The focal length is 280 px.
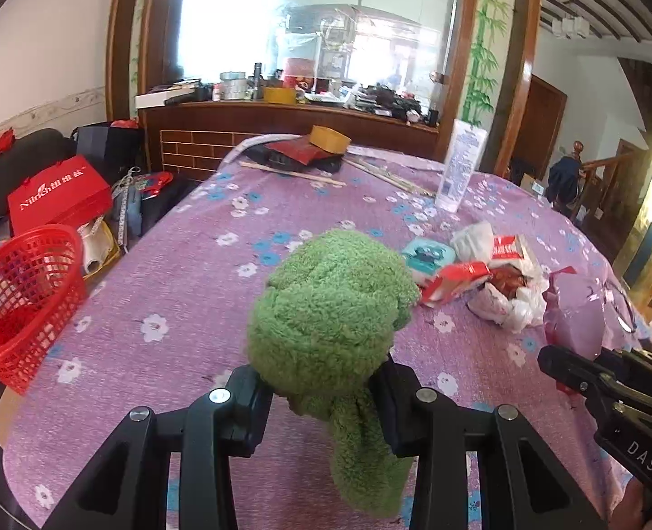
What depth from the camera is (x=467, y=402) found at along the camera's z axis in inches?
6.64

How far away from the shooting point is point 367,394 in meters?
0.092

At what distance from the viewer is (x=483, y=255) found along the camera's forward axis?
26.4cm

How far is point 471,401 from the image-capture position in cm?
17.0

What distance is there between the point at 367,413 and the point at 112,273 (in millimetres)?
267

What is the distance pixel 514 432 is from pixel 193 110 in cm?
113.7

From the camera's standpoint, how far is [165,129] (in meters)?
0.906

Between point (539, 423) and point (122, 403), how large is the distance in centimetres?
31.1

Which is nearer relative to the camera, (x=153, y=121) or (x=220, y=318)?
(x=220, y=318)

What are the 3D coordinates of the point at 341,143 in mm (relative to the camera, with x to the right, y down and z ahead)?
(30, -226, 484)

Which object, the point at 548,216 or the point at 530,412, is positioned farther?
the point at 548,216

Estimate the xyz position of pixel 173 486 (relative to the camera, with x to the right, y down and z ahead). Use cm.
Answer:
(-8.4, 12.2, 9.9)

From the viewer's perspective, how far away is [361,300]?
0.267 ft

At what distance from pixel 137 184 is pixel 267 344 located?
1.087m

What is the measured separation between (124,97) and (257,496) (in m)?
1.570

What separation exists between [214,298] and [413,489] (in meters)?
0.207

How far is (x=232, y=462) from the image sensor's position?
4.76 inches

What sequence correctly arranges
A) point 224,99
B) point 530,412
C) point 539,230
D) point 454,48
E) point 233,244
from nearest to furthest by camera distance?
1. point 530,412
2. point 233,244
3. point 539,230
4. point 454,48
5. point 224,99

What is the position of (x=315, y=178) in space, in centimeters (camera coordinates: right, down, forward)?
(-1.8, -14.8, 46.1)

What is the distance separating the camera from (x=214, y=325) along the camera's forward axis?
0.199 meters

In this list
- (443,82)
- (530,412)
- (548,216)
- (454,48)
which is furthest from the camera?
(443,82)

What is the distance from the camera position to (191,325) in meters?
0.194

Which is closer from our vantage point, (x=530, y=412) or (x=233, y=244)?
(x=530, y=412)
